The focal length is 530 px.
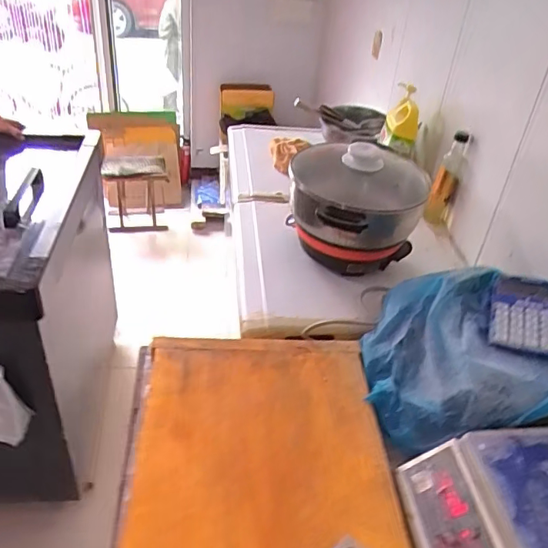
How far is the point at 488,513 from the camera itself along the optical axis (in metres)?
0.648

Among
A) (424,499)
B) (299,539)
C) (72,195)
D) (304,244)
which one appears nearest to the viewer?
(299,539)

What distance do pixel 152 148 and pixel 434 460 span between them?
2.139m

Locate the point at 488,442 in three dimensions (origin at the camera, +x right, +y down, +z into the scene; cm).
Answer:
(29.0, 22.9, 71.4)

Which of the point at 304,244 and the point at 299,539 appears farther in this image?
the point at 304,244

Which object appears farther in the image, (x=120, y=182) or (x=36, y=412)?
(x=120, y=182)

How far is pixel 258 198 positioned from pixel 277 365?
0.581 meters

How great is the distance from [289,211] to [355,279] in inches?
8.89

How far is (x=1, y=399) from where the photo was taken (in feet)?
3.776

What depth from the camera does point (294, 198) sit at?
44.17 inches

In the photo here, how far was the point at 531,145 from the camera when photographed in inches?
40.89

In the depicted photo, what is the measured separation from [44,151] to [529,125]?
1313mm

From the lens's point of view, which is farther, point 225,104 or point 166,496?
point 225,104

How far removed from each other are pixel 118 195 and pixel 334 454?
2.174 m

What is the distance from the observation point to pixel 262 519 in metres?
0.671

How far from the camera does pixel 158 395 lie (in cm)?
82.6

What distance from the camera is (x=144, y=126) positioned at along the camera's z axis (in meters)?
2.608

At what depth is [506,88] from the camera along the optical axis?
104.5 centimetres

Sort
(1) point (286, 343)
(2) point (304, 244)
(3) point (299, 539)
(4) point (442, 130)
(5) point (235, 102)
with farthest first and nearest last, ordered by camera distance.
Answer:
1. (5) point (235, 102)
2. (4) point (442, 130)
3. (2) point (304, 244)
4. (1) point (286, 343)
5. (3) point (299, 539)

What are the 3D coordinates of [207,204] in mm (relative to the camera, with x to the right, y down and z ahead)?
(-363, -380, 2875)

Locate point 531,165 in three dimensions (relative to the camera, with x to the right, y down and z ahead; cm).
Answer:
(51.6, -21.7, 105.6)

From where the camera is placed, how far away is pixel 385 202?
4.316 feet

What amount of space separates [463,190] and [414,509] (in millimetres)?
827
